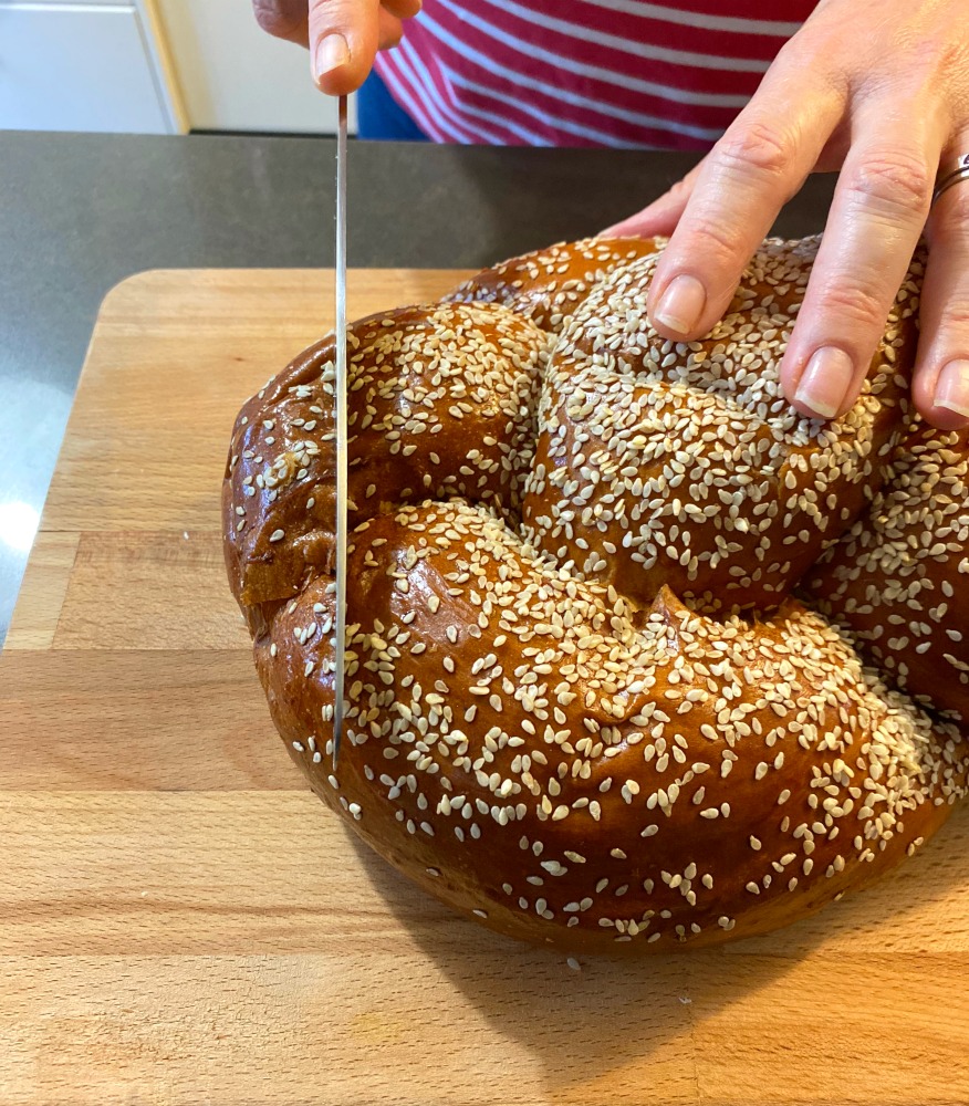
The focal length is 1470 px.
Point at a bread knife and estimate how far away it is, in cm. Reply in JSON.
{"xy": [339, 434], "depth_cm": 38.8}
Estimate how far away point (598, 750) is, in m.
0.39
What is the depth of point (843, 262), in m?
0.40
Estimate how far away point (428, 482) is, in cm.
43.3
